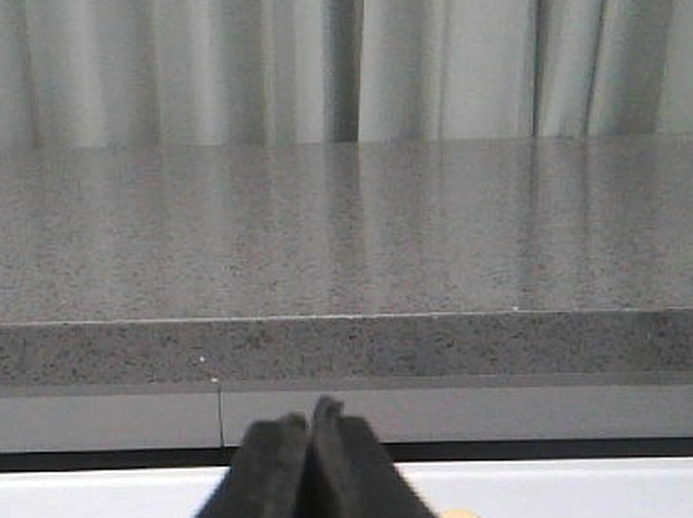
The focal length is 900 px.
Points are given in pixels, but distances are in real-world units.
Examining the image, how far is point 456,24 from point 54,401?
0.737 meters

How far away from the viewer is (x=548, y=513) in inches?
19.56

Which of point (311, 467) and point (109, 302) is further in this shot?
point (109, 302)

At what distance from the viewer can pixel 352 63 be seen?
113.8 centimetres

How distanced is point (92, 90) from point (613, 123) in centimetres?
64.9

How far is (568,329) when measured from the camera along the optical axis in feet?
1.715

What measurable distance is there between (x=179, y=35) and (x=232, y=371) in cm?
69.4

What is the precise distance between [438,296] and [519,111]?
634 millimetres

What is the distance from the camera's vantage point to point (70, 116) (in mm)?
1130

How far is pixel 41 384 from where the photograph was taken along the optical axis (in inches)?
20.61

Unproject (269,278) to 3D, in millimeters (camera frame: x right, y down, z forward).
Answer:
(-51, 13, 589)

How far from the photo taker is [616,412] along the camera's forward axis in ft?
1.801

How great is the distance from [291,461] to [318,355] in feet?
1.372

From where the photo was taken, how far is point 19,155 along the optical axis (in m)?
1.098

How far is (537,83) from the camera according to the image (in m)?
1.141

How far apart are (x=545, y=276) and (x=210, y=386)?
22.3 cm

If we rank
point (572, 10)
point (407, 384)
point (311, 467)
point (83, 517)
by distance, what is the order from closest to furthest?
point (311, 467) → point (83, 517) → point (407, 384) → point (572, 10)

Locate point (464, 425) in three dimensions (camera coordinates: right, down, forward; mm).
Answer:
(72, 102, 554)

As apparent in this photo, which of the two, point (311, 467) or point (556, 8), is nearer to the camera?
point (311, 467)

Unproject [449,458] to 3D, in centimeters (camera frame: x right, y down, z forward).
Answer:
(6.4, 12.5, 56.6)

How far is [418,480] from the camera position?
0.529 meters

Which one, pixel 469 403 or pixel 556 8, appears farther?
pixel 556 8

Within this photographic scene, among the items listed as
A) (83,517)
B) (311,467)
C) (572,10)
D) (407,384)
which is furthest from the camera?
(572,10)
